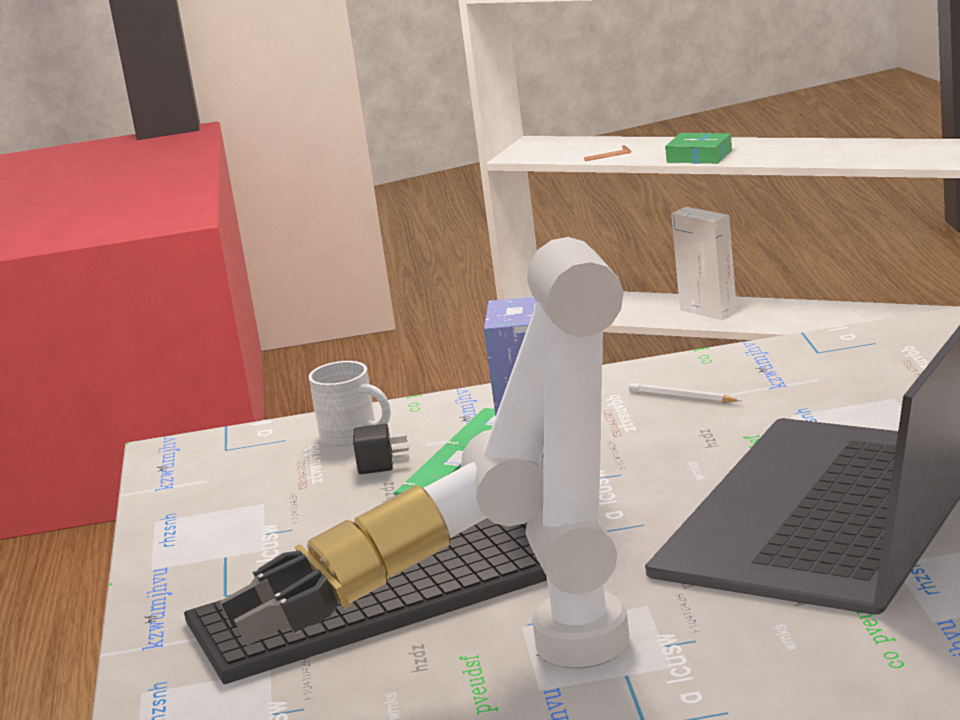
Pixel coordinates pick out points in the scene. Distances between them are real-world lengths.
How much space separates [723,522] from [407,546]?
365mm

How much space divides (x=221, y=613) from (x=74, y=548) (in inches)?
65.98

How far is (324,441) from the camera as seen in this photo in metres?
2.136

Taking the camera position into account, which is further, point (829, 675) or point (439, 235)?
point (439, 235)

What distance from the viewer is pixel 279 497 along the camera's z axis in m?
2.027

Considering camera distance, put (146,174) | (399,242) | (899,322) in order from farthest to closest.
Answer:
(399,242), (146,174), (899,322)

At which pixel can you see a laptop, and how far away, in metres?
(830, 505), 1.830 metres

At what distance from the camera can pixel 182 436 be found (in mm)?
2208

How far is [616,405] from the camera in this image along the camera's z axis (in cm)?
213.7

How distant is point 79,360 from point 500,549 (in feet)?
5.522

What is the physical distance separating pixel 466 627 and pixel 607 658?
0.152 m

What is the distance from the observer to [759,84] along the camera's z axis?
17.976 feet

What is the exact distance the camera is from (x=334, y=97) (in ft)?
12.979

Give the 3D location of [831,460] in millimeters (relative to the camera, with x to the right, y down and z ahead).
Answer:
(351, 100, 1920)

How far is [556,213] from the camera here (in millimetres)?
4764

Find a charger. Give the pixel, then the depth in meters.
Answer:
(377, 448), 2.036 meters

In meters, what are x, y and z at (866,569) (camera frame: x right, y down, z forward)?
(0.345, 0.187, 1.713)

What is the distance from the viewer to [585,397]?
1566 mm

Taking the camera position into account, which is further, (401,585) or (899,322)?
(899,322)
